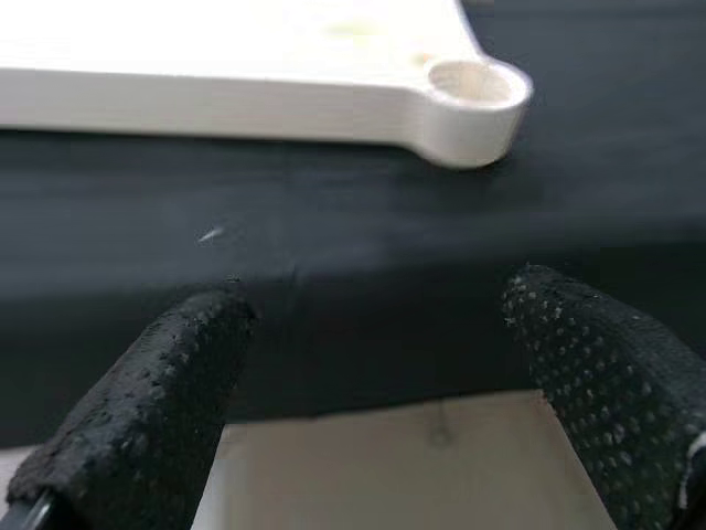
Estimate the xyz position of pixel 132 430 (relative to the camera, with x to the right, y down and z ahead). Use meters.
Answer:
(-0.029, 0.021, 0.057)

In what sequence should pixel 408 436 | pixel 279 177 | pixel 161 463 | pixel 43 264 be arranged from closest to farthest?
pixel 161 463, pixel 43 264, pixel 279 177, pixel 408 436

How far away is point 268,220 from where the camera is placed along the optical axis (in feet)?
0.769

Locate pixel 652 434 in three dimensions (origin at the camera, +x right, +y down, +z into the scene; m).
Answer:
(0.040, 0.023, 0.060)

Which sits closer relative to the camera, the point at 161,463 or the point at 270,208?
the point at 161,463

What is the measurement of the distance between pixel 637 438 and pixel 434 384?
0.617 ft

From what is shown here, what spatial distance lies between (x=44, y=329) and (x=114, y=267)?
0.040 meters

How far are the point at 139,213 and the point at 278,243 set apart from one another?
76 mm

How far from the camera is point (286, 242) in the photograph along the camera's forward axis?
0.225 metres

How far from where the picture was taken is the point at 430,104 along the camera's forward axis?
237 mm

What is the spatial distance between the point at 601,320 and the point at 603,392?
1.2 centimetres

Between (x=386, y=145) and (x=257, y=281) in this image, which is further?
(x=386, y=145)

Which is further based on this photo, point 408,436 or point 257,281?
point 408,436

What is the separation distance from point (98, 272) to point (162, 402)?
0.172m

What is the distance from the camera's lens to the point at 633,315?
76 millimetres

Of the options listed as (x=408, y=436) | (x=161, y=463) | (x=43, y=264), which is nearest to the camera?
(x=161, y=463)

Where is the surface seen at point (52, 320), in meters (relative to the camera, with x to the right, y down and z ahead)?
(-0.136, 0.026, 0.199)

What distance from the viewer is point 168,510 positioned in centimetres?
6.3

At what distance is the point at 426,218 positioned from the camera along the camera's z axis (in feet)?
0.785

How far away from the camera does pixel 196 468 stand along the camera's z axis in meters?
0.071

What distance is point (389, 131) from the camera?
0.257 metres

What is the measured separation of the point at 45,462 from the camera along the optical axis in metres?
0.055

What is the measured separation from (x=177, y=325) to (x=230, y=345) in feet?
0.051
